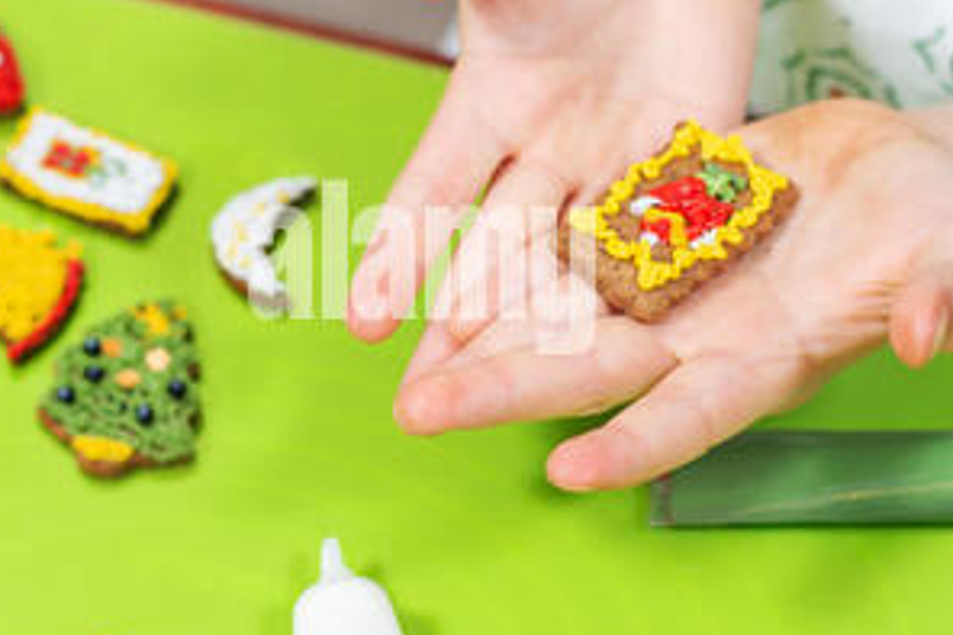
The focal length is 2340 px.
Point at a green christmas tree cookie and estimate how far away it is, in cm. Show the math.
Position in the image: (127, 391)
Edge pixels: (88, 472), (172, 304)
Size in the image = √((172 - 88)² + (472 - 304)²) = 188 px
Actual size ≈ 4.9 cm
Depth = focal length · actual size / size in the image = 2340 · 4.9 / 188 = 61.0 cm
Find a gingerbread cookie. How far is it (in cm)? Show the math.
Position in the image: (674, 220)
Edge pixels: (581, 272), (774, 172)
Size in the image = √((774 - 581)² + (272 - 172)²) = 217 px
Actual size ≈ 5.7 cm
Depth = focal length · actual size / size in the image = 2340 · 5.7 / 217 = 61.5 cm
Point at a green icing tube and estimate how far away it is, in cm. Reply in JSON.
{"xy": [874, 481], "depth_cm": 60.5}
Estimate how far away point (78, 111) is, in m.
0.688
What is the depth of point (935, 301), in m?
0.525
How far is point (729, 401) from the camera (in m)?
0.569
